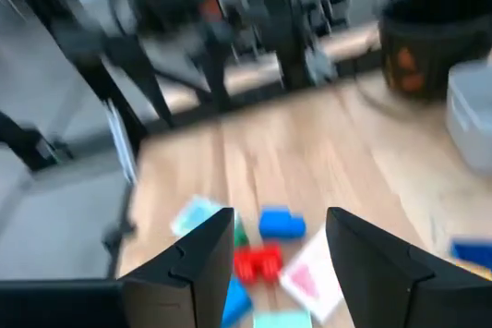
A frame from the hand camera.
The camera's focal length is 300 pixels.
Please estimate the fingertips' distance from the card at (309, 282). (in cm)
26.4cm
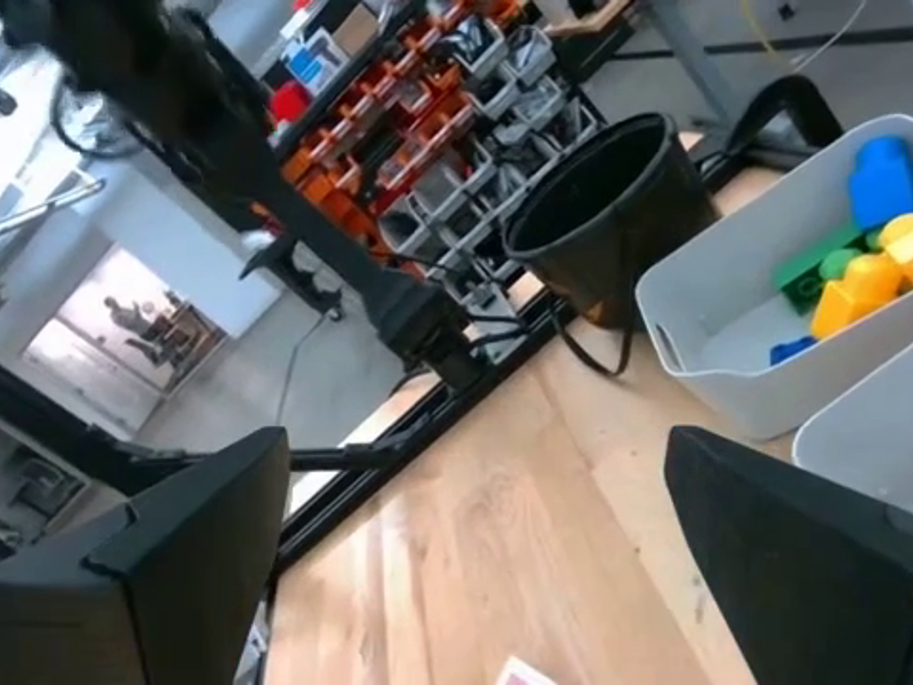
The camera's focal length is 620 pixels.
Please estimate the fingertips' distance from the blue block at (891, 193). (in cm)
39.4cm
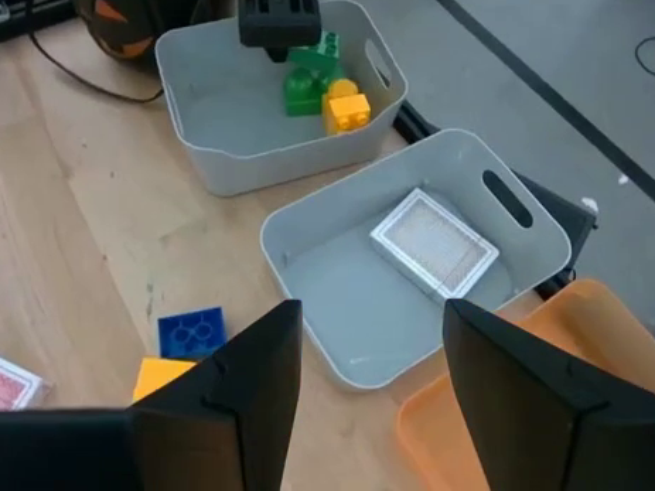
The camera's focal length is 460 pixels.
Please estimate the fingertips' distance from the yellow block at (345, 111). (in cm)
30.4cm
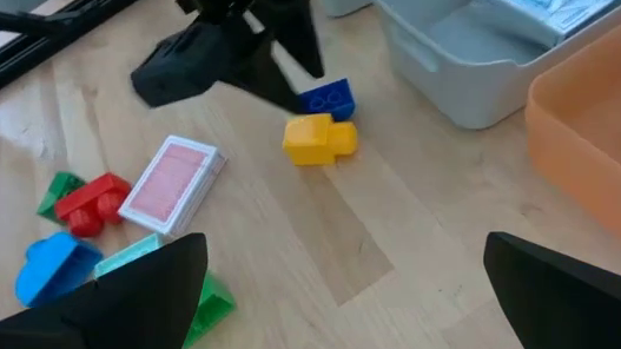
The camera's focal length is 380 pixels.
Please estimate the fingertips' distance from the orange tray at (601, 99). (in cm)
27.4cm
